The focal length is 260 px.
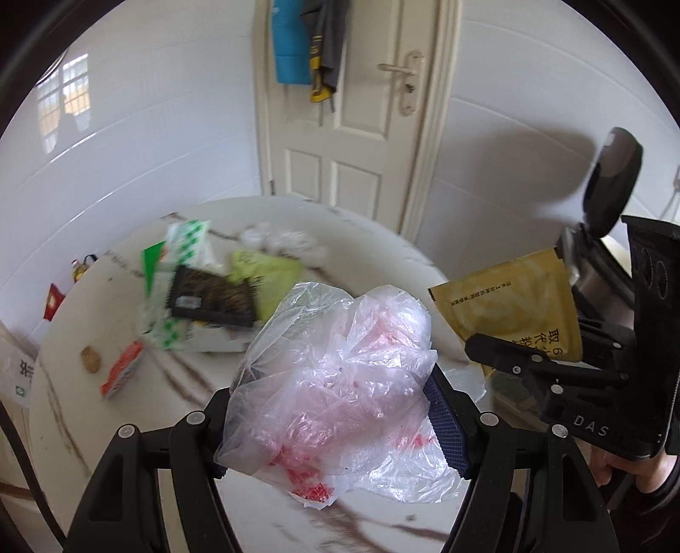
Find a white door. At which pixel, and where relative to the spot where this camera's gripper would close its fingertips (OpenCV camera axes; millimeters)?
[353,128], offset (54, -709, 882)

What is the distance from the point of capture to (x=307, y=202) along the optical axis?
15.22 inches

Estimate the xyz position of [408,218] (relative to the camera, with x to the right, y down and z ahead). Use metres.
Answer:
(0.272, -0.274, 1.040)

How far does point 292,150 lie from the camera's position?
4.521 ft

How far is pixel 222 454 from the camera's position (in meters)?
0.07

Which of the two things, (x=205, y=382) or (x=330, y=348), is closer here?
(x=330, y=348)

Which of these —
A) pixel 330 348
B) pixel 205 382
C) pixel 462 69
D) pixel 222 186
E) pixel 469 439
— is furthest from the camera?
pixel 222 186

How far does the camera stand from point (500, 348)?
119mm

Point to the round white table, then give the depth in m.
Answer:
(179, 409), 0.170 m

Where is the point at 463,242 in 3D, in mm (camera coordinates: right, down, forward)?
(447, -157, 899)

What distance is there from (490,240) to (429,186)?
0.29 m

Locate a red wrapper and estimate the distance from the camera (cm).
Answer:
(123,370), 17.7 cm

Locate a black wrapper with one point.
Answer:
(213,298)

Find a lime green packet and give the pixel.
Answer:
(272,277)

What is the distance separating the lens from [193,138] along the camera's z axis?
0.99 metres

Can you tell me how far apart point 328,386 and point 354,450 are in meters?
0.03

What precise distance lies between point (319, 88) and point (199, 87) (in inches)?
22.60

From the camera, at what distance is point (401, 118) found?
828 millimetres

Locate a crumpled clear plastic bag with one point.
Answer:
(340, 370)

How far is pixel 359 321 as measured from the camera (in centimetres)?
10.2

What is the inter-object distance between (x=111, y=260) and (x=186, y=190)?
3.412 ft

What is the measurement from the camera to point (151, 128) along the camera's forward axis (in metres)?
0.81

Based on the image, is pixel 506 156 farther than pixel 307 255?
Yes
